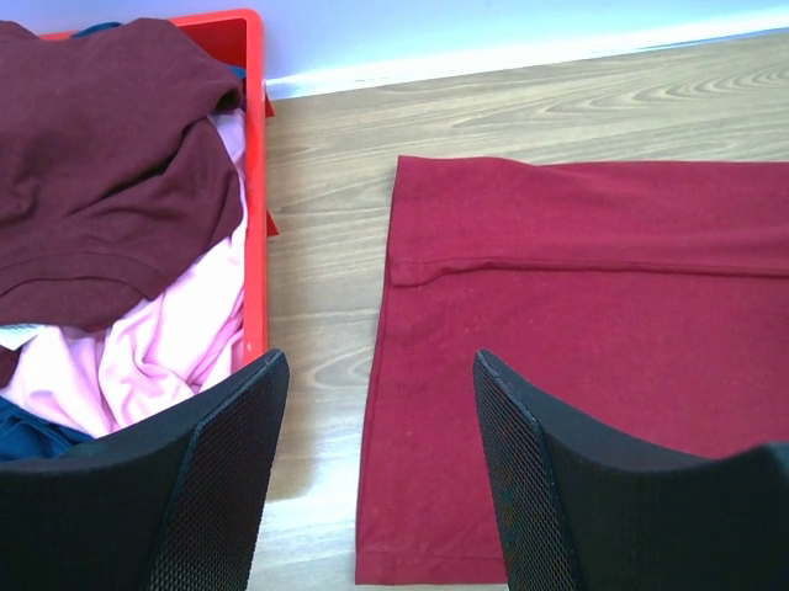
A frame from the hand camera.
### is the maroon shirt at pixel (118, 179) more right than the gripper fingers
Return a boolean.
false

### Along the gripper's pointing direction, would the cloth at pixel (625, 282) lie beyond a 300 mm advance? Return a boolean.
false

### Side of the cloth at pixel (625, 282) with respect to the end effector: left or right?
right

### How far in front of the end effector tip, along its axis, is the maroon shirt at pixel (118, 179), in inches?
8

